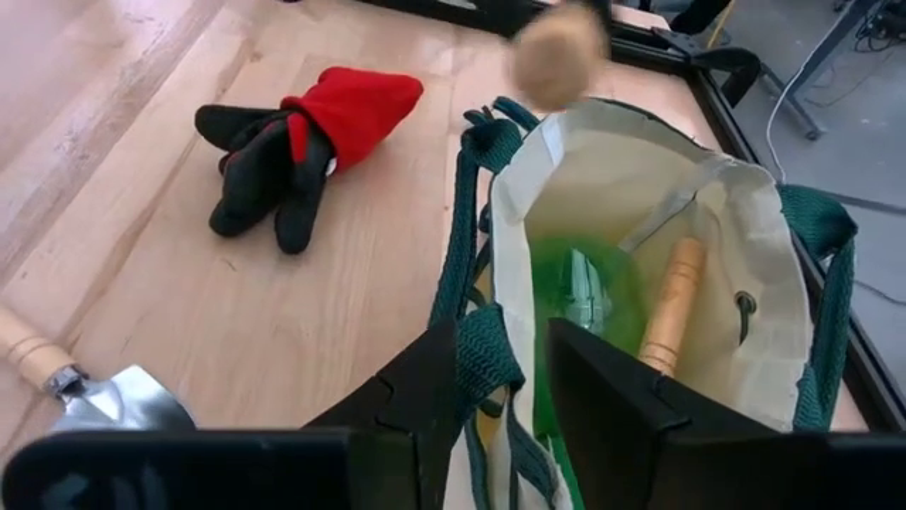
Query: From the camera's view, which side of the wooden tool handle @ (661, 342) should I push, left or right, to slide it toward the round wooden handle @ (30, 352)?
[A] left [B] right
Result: [B]
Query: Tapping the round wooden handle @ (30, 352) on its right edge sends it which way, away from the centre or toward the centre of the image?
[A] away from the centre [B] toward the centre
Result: [A]
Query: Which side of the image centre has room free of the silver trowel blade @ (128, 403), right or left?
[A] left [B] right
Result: [B]
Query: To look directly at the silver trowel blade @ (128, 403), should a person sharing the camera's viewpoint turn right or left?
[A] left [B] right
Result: [A]
